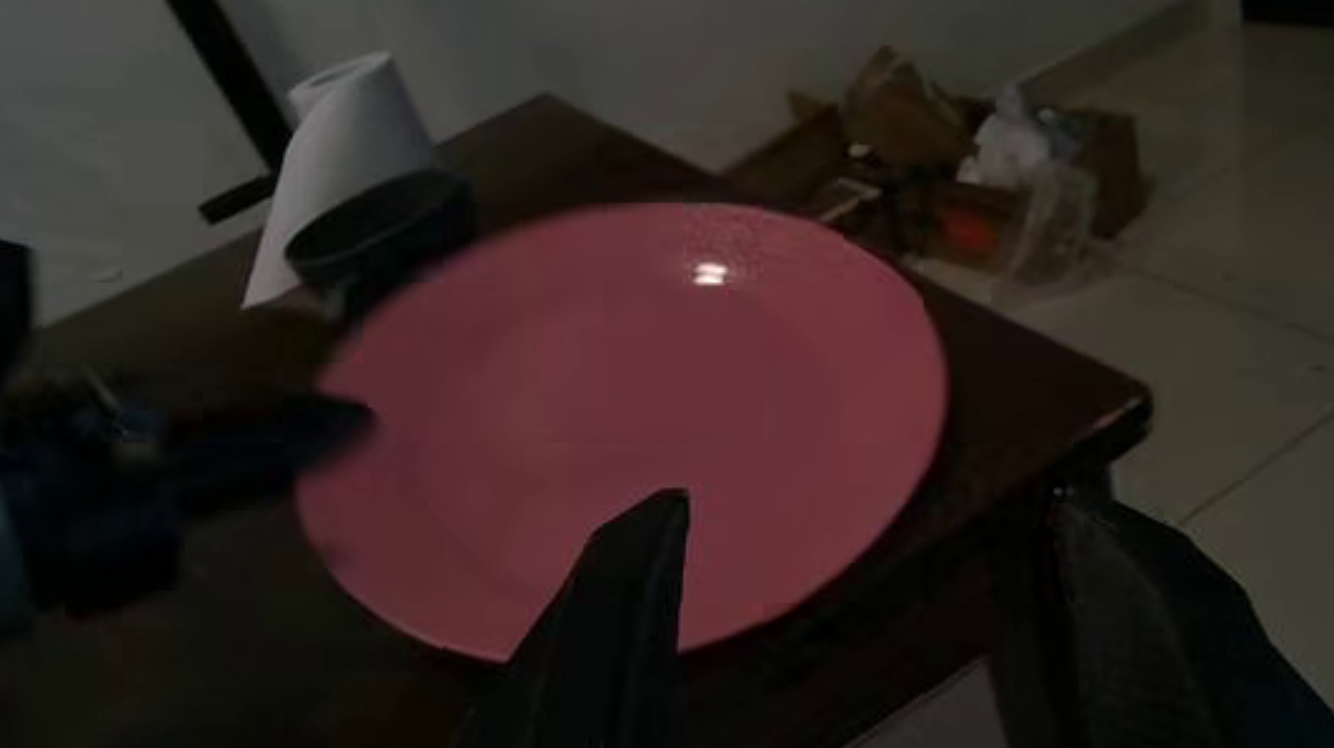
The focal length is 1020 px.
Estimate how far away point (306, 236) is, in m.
0.50
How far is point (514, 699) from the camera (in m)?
0.07
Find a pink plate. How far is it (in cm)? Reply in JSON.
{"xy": [609, 353], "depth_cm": 39.0}
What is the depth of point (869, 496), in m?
0.30
